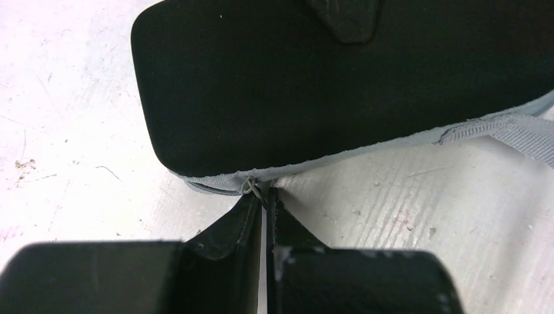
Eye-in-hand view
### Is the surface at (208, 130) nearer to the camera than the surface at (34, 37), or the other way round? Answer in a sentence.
The surface at (208, 130) is nearer.

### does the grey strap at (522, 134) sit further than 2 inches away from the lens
yes

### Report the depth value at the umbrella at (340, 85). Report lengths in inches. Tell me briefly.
Depth: 3.9 inches.

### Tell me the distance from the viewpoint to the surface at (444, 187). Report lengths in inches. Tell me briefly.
Roughly 5.5 inches from the viewpoint.

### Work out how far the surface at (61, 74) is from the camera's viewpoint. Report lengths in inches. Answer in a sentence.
I'd estimate 7.1 inches.

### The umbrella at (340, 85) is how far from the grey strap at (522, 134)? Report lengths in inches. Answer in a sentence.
The distance is about 3.3 inches.

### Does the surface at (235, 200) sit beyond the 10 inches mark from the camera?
no

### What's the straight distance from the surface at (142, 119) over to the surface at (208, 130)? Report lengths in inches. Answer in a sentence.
That's roughly 3.4 inches.

